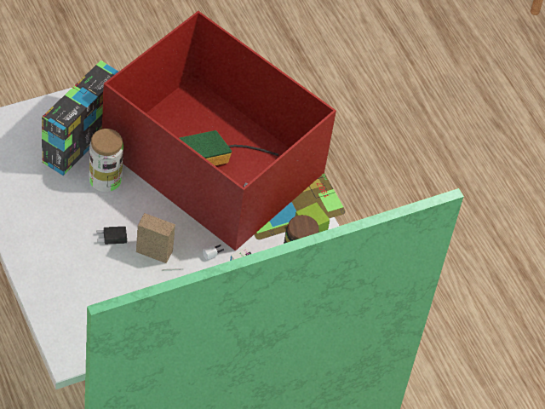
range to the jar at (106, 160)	3.90 m
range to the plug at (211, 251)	3.90 m
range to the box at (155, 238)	3.84 m
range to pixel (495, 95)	5.24 m
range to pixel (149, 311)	3.23 m
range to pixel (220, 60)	4.09 m
